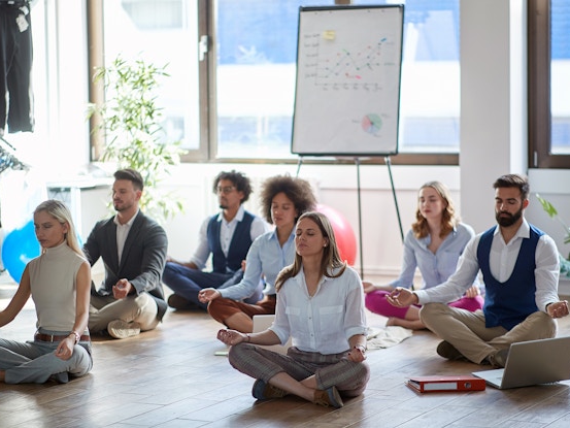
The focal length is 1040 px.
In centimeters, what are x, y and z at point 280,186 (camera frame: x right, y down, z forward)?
(-2, -14, 537)

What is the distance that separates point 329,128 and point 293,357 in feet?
9.84

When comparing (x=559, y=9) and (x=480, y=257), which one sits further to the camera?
(x=559, y=9)

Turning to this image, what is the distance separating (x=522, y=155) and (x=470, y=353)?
101 inches

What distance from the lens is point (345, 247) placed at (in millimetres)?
7117

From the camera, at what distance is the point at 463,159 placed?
6.85m

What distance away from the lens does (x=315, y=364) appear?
4.15 m

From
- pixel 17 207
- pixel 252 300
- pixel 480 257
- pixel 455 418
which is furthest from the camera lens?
pixel 17 207

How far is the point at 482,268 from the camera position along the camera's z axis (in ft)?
15.9

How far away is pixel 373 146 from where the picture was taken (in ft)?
22.3

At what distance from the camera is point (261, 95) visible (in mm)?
8283

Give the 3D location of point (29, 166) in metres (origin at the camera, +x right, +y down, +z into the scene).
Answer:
(-1.85, -0.34, 7.55)

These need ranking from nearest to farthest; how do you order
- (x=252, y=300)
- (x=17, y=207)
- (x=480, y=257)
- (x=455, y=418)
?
(x=455, y=418), (x=480, y=257), (x=252, y=300), (x=17, y=207)

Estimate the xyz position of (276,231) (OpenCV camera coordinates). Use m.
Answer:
(-0.04, 0.09, 5.44)

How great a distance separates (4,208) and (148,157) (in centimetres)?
110

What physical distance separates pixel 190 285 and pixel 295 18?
2688 millimetres

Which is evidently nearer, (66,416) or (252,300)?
(66,416)

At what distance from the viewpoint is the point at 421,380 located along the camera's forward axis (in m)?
4.23

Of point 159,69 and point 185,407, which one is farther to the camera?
point 159,69

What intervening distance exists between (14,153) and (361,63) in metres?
2.63

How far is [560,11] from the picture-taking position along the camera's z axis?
6.94m

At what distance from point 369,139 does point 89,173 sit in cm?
268

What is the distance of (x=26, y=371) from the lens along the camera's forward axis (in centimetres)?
443
